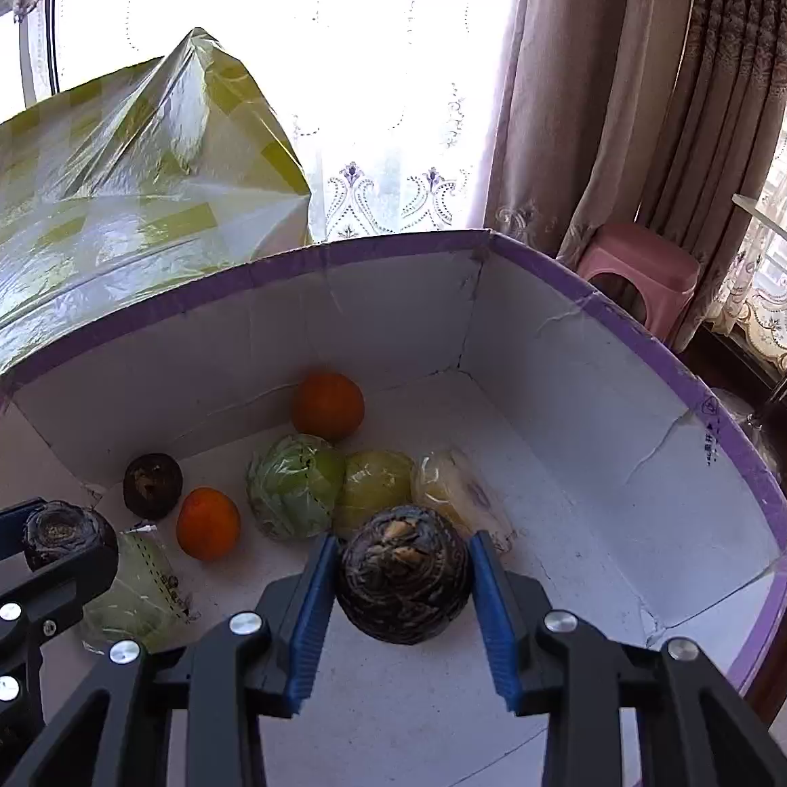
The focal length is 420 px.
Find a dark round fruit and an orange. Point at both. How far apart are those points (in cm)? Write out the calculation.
Dark round fruit: at (405, 584), depth ≈ 10.2 cm
Orange: at (209, 520), depth ≈ 18.9 cm
Gap across the image ≈ 9.7 cm
Depth gap = 18.9 - 10.2 = 8.7 cm
Total distance = √(gap across the image² + depth gap²) = √(9.7² + 8.7²) = 13.0 cm
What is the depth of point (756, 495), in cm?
13.0
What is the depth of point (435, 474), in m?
0.199
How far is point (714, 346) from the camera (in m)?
1.258
